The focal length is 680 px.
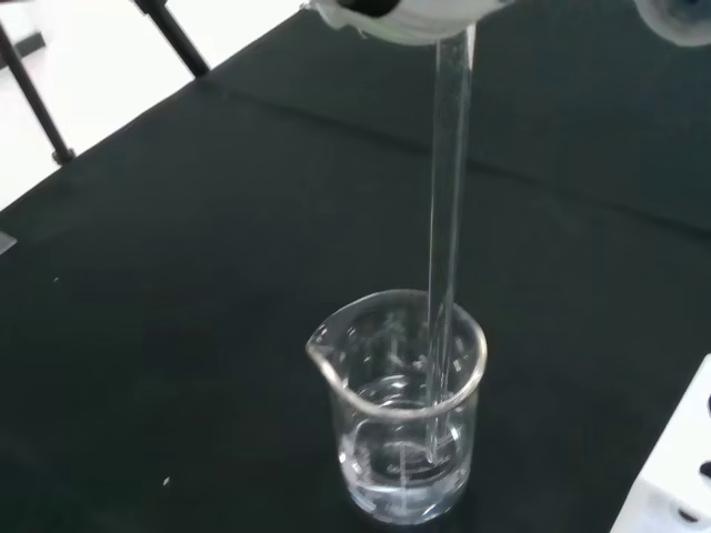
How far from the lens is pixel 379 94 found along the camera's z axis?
0.603m

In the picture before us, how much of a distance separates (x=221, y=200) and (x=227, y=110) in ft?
0.416

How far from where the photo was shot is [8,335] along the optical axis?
425 mm

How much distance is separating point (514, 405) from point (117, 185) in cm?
34.5

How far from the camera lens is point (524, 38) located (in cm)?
66.1

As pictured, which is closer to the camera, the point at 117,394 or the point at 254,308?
the point at 117,394

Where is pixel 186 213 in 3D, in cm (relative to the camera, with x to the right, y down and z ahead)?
(-12.7, -4.0, 50.0)

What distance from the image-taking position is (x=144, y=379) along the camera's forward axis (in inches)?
15.53

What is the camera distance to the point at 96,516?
33.6 cm

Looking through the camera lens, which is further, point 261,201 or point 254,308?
point 261,201

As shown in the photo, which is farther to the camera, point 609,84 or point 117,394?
point 609,84

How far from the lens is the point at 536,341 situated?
0.396m

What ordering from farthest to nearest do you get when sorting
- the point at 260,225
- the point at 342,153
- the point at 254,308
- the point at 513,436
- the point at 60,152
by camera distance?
1. the point at 60,152
2. the point at 342,153
3. the point at 260,225
4. the point at 254,308
5. the point at 513,436

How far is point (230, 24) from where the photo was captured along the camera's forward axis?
2231 millimetres

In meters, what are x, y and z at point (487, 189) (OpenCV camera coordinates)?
(0.095, -0.058, 0.500)

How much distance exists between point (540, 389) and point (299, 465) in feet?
0.448

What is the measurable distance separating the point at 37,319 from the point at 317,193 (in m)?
0.207

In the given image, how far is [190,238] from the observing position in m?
0.481

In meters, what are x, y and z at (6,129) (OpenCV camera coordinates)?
(-1.021, -0.402, 1.986)

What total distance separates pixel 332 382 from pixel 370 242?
213 mm

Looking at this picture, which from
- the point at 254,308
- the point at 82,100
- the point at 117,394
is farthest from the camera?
the point at 82,100

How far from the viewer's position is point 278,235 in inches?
18.78

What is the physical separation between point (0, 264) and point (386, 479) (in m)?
0.327
